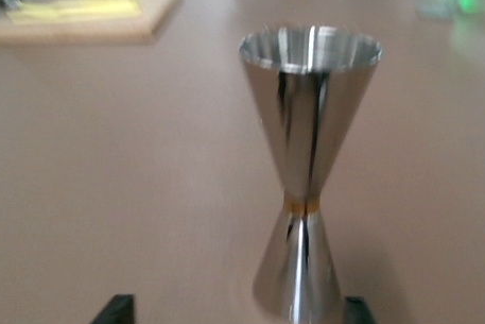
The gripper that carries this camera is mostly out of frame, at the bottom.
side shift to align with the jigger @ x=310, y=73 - right: 2 cm
